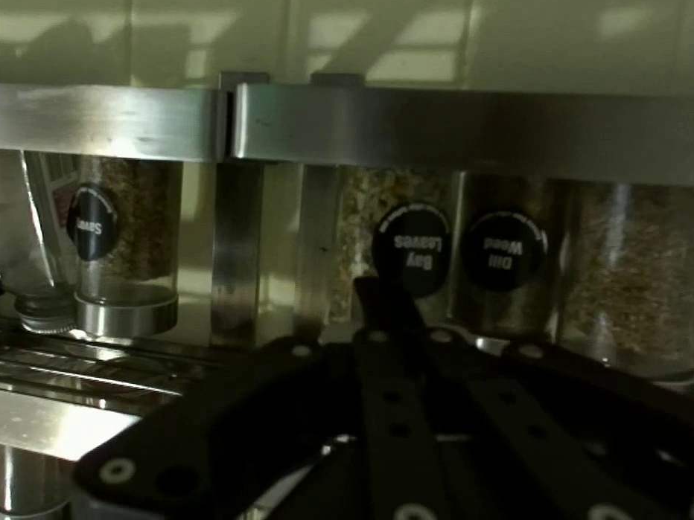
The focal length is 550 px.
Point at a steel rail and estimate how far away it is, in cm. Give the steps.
Location: (78, 123)
Edges: (8, 149), (11, 85)
Size in the image = √((11 - 8)² + (149 - 85)²) = 64 px
Actual size ≈ 2.4 cm
Distance = focal length · actual size / size in the image = 550 · 2.4 / 64 = 20.6 cm
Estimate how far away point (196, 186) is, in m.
0.280
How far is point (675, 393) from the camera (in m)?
0.106
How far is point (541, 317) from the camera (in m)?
0.206
